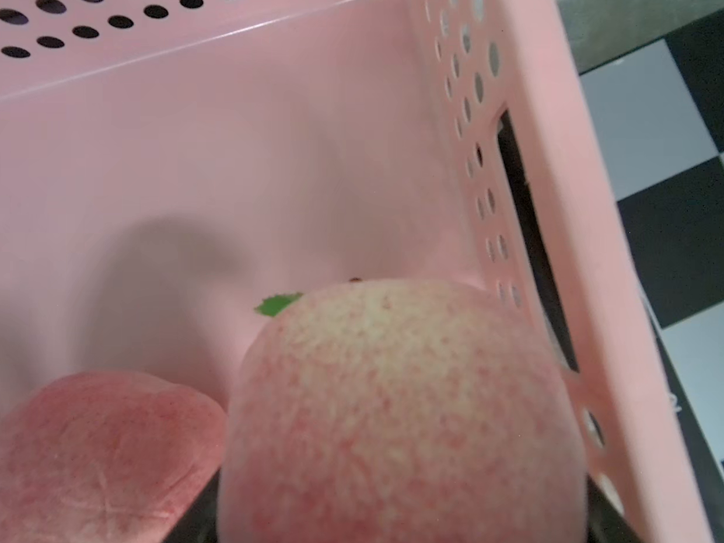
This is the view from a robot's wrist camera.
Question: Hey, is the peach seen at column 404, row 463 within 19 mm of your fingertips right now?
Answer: No

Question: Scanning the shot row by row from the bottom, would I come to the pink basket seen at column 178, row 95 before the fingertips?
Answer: No.

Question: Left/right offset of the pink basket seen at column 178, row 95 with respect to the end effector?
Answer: Best guess: 9.4 cm left.

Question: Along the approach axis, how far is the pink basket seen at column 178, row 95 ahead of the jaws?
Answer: That'd be 11.6 cm.

